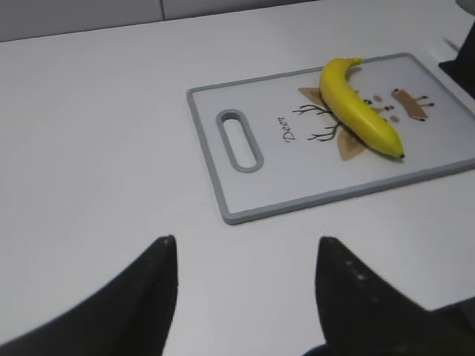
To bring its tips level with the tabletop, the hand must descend 222 mm.
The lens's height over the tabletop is 335 mm.
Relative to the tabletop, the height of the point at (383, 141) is 29 mm.
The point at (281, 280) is 0 mm above the tabletop.
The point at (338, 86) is 38 mm above the tabletop.
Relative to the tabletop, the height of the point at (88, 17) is 19 mm.
